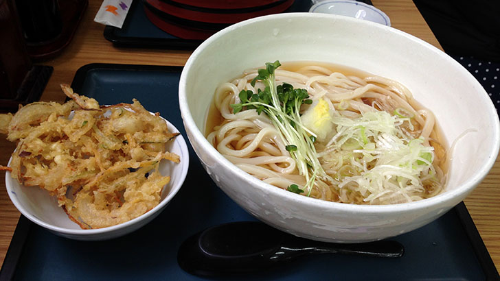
Q: How wide is the green sprout garnish, so I know how far to open the claw?
A: Roughly 3.3 cm
Q: For real, which is bigger: the spoon handle or the black plastic spoon?
A: The black plastic spoon
Q: At what distance from the camera does the white ceramic bowl seen at x=69, y=228 appear?
A: Roughly 39.8 cm
Q: What's the actual width across the white ceramic bowl seen at x=69, y=228?
A: Roughly 11.1 cm
Q: Tell me the distance from the viewpoint to the black plastic spoon.
A: Roughly 38.7 cm
